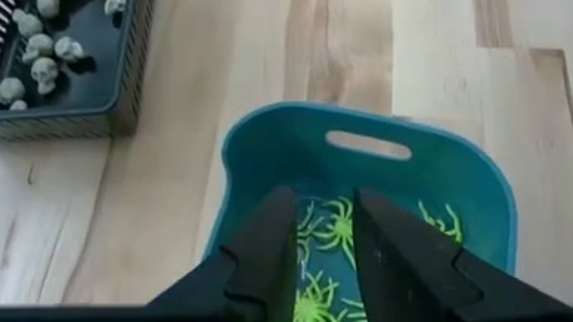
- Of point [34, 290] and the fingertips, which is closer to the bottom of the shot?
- Point [34, 290] is closer to the bottom edge than the fingertips.
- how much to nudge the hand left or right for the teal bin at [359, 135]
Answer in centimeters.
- Should be 1.9 centimeters right.
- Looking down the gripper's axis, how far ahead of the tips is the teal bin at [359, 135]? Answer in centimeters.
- 7.2 centimeters or so.
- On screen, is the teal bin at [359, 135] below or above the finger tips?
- In the picture, the teal bin at [359, 135] is above the finger tips.
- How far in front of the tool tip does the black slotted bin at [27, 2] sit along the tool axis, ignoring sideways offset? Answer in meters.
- Roughly 0.201 meters.
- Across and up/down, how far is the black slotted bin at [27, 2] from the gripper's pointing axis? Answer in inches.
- The gripper should go 6.6 inches left and 1.0 inches up.
